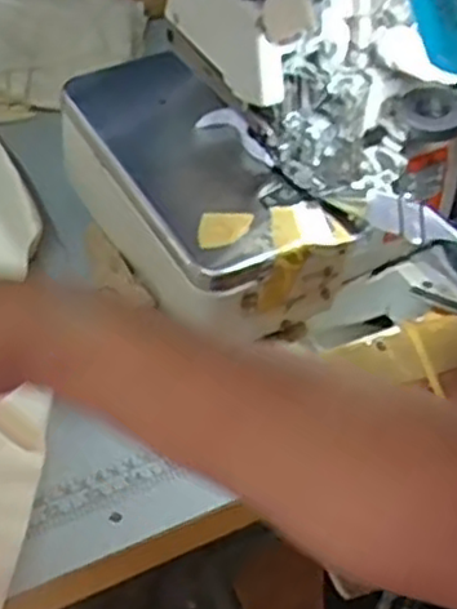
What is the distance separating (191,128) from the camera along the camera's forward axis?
1.858ft

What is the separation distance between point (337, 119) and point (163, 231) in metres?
0.133

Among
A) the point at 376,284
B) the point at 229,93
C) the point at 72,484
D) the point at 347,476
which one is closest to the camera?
the point at 347,476

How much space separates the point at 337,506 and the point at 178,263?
19.2cm

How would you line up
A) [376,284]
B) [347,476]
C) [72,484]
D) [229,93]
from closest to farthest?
[347,476] < [72,484] < [229,93] < [376,284]

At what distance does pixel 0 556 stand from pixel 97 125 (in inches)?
11.45

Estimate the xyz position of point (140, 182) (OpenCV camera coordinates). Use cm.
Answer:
(-5.6, -7.7, 51.8)

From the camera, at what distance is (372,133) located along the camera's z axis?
54.7cm

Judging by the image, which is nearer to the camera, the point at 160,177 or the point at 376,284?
the point at 160,177

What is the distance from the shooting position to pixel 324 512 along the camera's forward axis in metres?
0.360

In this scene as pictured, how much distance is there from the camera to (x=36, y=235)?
23.08 inches

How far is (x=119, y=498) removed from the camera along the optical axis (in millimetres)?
475

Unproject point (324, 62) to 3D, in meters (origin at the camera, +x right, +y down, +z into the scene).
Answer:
(0.058, -0.146, 0.501)

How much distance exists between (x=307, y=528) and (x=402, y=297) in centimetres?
29.8

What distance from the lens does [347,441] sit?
0.348 meters

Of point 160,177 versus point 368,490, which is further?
point 160,177

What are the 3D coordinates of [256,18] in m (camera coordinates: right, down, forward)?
(0.016, -0.163, 0.470)

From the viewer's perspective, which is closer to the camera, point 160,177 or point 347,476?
point 347,476

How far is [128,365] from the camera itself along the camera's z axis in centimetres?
32.6

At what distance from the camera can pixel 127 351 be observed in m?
0.324

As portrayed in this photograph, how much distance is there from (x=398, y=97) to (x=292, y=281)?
0.459 ft

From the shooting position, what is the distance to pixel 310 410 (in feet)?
1.139

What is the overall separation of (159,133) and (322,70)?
12.2 centimetres
